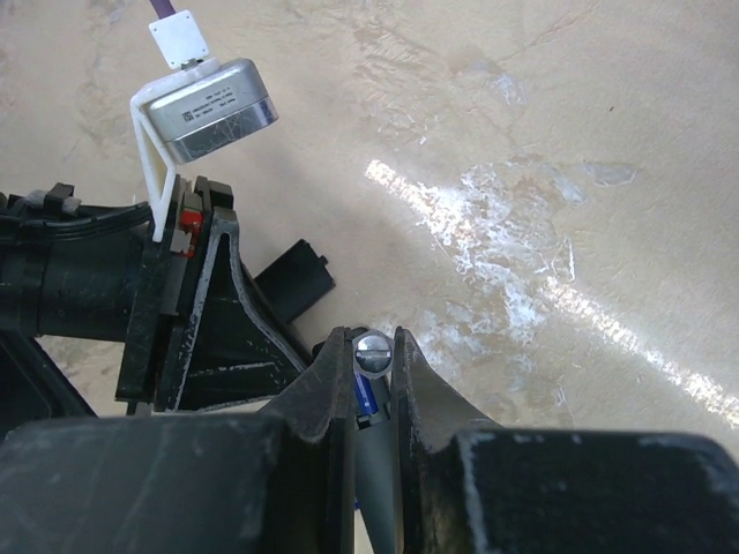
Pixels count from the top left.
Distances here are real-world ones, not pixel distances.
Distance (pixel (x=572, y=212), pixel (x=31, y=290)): 0.256 metres
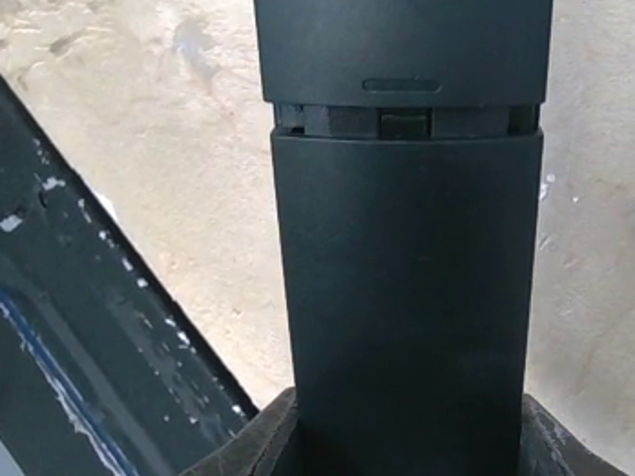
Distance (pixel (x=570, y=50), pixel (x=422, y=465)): 0.121 metres
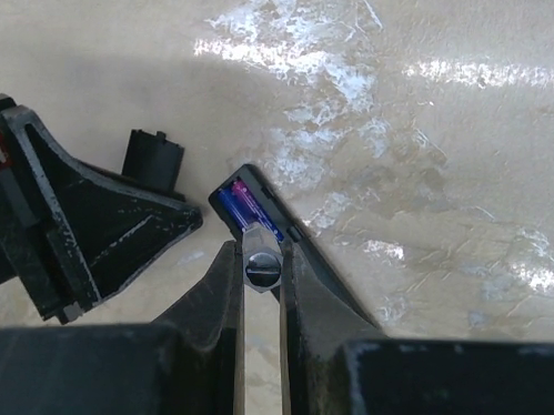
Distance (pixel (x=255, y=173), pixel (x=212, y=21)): 0.095 metres
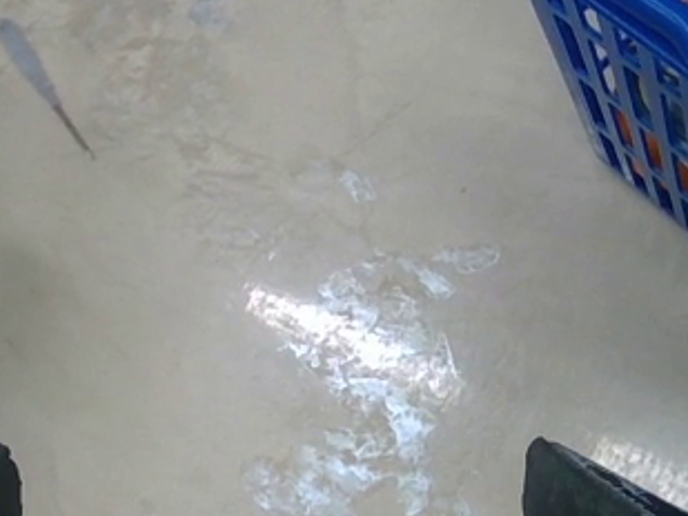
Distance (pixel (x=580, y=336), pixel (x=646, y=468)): 0.065 metres
